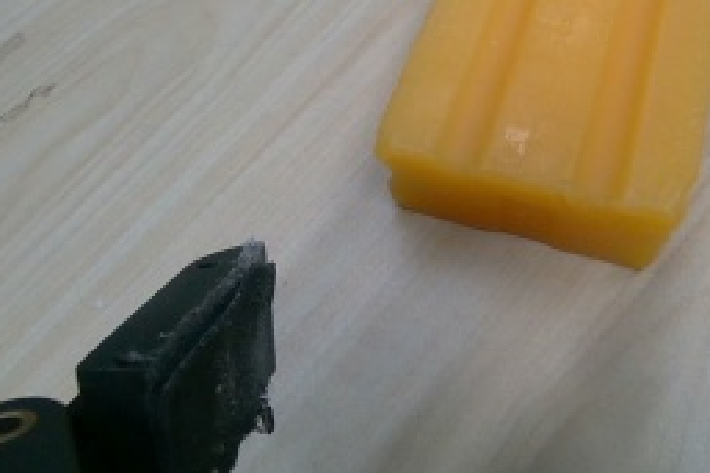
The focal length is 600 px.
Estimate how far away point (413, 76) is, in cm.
14.1
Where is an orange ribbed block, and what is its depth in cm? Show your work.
Location: (542, 131)
Edge pixels: (425, 21), (709, 94)
Apparent size = sqrt((709 - 425)**2 + (94 - 21)**2) = 293 px
True size ~ 6.9 cm
Depth = focal length * true size / apparent size = 600 * 6.9 / 293 = 14.1 cm
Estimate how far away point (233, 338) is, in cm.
8.0
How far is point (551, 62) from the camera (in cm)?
14.1
